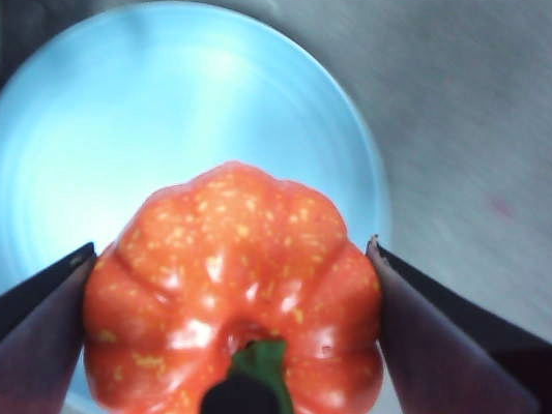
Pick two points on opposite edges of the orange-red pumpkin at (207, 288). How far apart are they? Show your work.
Real size ≈ 7.0 cm
Edges: (86, 288), (379, 288)
Apparent size = 379 - 86 = 293 px
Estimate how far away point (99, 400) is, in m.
0.101
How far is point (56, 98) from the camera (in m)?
0.241
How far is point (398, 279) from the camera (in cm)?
10.8
